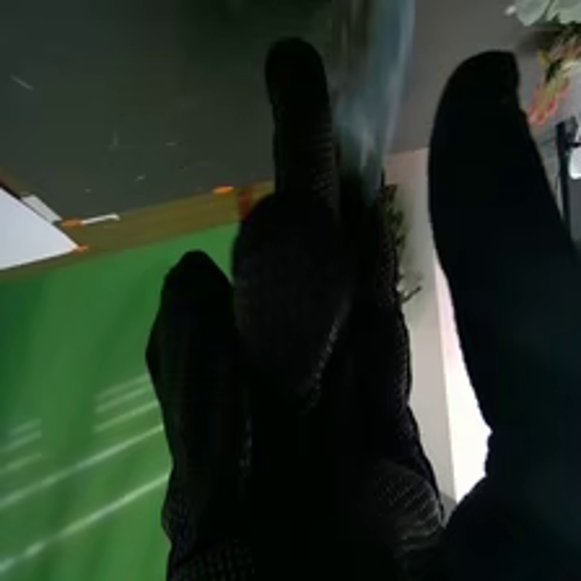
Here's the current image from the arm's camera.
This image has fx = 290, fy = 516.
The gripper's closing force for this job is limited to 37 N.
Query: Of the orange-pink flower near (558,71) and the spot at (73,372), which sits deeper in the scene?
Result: spot at (73,372)
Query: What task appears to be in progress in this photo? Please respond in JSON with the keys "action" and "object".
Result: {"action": "grasping or handling", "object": "unclear blurred, glossy item"}
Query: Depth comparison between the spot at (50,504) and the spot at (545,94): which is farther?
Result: spot at (50,504)
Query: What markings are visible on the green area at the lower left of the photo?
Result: Pale, streak-like stripes
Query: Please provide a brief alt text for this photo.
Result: Dark gripper fingers before a green surface
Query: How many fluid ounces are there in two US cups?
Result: 16 US fluid ounces
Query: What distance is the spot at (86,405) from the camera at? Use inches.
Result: 38.6
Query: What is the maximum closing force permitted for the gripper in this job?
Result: The maximum permitted closing force is 37 N.
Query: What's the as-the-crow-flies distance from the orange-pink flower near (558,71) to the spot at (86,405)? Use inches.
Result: 47.8
